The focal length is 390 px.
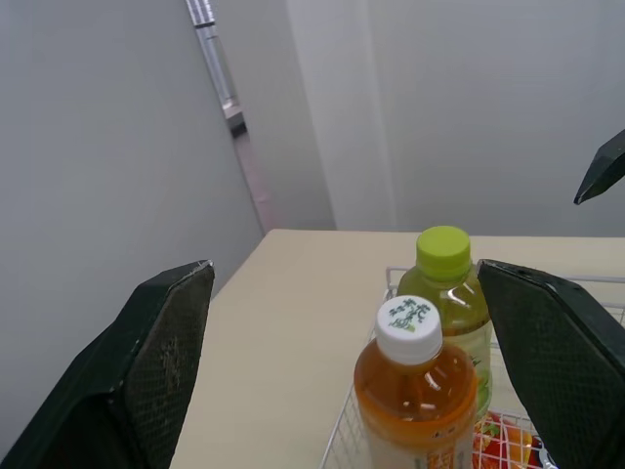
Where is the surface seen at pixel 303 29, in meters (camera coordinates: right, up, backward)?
(-0.023, 0.416, -0.771)

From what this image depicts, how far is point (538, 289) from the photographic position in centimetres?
7.6

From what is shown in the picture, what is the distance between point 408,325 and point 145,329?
13.5 centimetres

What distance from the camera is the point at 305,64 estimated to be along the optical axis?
2.605ft

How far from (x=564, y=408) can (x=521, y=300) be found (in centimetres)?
2.2

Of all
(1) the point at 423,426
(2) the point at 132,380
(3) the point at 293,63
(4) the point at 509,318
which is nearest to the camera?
(2) the point at 132,380

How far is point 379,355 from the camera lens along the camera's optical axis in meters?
0.191

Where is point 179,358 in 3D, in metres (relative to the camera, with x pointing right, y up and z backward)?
(-0.026, -0.024, -0.074)

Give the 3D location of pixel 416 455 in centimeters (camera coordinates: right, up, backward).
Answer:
(5.1, -11.0, -19.0)

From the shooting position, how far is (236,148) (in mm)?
908

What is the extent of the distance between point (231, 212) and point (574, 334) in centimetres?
87.6

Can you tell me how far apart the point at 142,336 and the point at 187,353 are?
17 mm

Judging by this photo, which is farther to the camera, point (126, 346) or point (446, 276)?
point (446, 276)

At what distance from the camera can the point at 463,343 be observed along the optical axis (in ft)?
0.748

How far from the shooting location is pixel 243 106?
92.6cm

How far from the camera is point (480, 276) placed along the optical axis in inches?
3.98

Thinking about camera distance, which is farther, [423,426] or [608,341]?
[423,426]

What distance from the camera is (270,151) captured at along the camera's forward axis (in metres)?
0.968

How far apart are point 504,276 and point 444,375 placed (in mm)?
117

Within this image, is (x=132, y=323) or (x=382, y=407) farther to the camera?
(x=382, y=407)

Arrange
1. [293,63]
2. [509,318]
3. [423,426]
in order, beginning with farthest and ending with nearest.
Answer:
1. [293,63]
2. [423,426]
3. [509,318]

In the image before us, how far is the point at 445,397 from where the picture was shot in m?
0.184

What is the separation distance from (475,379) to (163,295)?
0.585 ft
